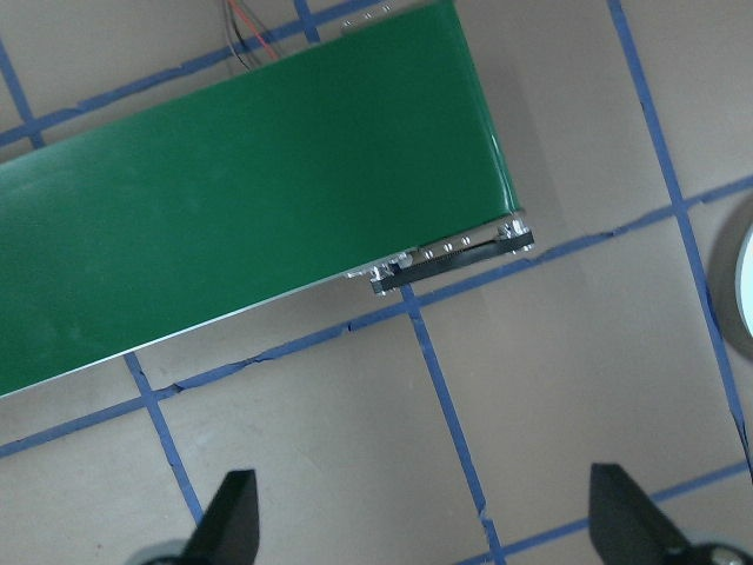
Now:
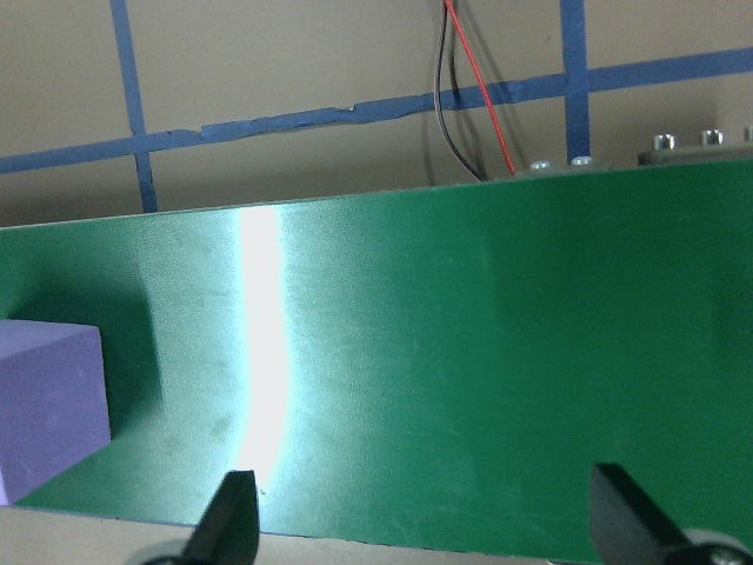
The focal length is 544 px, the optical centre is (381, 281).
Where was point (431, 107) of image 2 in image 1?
[230, 54]
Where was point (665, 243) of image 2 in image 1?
[362, 72]
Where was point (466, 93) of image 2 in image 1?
[248, 41]
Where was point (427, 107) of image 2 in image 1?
[227, 54]
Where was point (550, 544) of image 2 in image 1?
[363, 253]
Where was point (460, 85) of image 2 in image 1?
[243, 37]
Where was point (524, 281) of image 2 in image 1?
[303, 112]
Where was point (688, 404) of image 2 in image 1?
[401, 150]
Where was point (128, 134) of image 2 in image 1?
[21, 123]
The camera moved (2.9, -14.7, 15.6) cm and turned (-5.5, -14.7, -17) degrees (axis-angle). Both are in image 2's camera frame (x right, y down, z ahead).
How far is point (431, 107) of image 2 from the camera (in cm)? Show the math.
Same point in image 1: (230, 54)
Lens distortion: small
Corrected for the turn = (230, 54) rotated by (5.5, 14.7, 17) degrees = (449, -19)
Disparity in y = -19 − 107 = -126 px
Pixels from centre = -19 − 281 = -300 px
Depth = (focal length × move down − pixels from centre × move ahead) / disparity = (544 × (-14.7) − (-300) × 15.6) / (-126) = (-7996.8 − (-4680)) / (-126) = -3316.8 / (-126) = 26.3 cm
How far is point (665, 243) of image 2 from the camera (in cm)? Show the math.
Same point in image 1: (362, 72)
Lens distortion: small
Corrected for the turn = (362, 72) rotated by (5.5, 14.7, 17) degrees = (580, 26)
Disparity in y = 26 − 243 = -217 px
Pixels from centre = 26 − 281 = -255 px
Depth = (focal length × move down − pixels from centre × move ahead) / disparity = (544 × (-14.7) − (-255) × 15.6) / (-217) = (-7996.8 − (-3978)) / (-217) = -4018.8 / (-217) = 18.5 cm
